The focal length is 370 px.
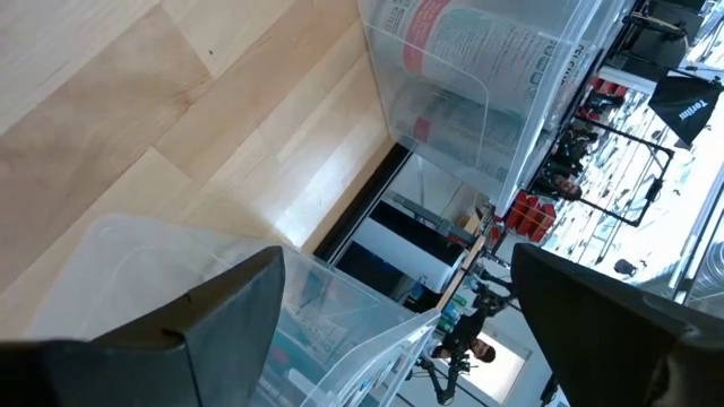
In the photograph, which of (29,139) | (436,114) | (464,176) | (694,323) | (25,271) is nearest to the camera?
(694,323)

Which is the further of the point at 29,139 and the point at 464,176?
the point at 464,176

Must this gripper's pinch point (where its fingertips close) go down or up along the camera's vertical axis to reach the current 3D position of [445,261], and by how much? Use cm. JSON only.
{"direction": "down", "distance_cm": 15.1}

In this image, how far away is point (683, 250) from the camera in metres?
3.640

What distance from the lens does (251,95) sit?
22.4cm

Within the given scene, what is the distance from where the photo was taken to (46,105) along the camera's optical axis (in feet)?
0.459

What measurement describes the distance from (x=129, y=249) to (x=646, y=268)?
190.60 inches

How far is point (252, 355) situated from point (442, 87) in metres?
0.247

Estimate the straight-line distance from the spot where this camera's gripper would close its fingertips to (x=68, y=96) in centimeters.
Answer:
14.3

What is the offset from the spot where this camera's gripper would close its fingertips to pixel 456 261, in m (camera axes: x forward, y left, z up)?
(0.930, -0.270, -0.151)

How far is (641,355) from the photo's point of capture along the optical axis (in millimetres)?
62

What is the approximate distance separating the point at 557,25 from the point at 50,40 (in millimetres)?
217

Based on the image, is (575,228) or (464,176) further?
(575,228)

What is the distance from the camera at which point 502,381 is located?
152.43 inches

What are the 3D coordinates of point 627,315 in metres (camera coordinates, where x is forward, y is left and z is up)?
(0.065, -0.048, -0.021)

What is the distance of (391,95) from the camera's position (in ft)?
1.120

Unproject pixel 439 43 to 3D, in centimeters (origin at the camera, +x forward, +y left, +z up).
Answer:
(25.8, -5.8, 11.1)

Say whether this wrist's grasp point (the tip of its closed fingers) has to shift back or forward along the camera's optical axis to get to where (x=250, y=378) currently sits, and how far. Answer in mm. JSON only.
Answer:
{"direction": "back", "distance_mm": 24}

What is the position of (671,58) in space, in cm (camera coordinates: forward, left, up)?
(285.0, -245.2, 111.6)

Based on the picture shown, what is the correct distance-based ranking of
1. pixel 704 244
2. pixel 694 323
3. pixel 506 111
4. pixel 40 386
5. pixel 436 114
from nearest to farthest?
1. pixel 40 386
2. pixel 694 323
3. pixel 506 111
4. pixel 436 114
5. pixel 704 244

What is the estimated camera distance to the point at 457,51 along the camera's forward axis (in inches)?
9.92

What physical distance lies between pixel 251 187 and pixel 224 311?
0.659 ft

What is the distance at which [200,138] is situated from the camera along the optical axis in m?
0.207

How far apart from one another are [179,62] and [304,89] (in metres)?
0.101

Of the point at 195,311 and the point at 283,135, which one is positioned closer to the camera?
the point at 195,311

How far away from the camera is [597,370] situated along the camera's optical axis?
73 millimetres

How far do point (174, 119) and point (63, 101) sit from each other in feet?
0.163
